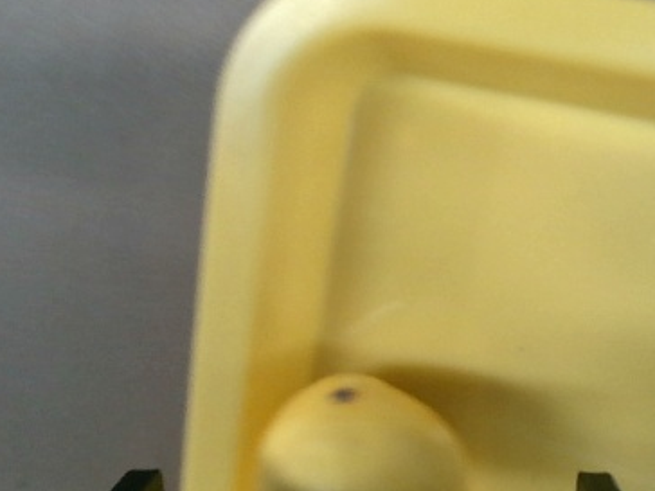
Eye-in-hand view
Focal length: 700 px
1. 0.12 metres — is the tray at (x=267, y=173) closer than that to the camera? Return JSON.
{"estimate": false}
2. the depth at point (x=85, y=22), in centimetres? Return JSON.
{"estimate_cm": 19.3}
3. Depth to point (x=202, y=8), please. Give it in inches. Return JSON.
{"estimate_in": 7.3}
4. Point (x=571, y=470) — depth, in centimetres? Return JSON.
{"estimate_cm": 17.8}
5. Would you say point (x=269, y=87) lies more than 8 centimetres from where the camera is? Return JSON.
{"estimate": true}
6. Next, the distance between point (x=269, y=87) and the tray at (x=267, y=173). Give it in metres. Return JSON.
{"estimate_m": 0.021}
